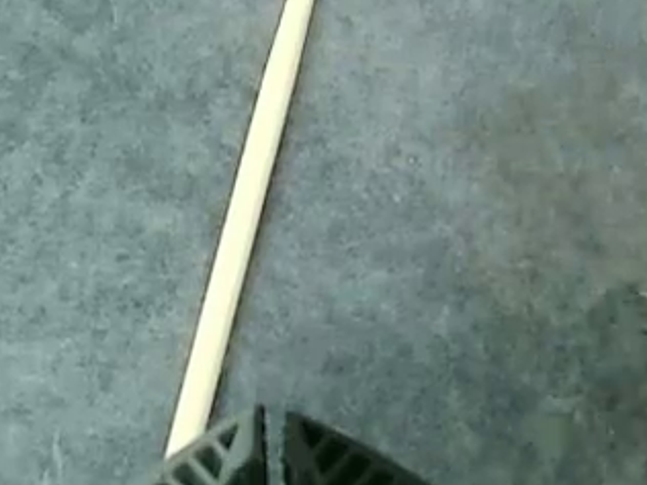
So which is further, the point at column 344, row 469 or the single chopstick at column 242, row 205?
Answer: The single chopstick at column 242, row 205 is farther.
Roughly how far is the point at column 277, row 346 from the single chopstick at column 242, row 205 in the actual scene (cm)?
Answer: 2.6 cm
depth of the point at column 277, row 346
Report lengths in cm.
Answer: I'd estimate 16.5 cm.
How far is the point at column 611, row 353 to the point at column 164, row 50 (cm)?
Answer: Just about 10.0 cm.
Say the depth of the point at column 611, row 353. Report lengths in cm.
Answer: Looks like 17.6 cm.
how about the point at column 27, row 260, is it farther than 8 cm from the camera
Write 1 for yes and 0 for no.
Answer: 1
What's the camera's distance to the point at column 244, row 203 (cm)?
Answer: The depth is 16.4 cm.
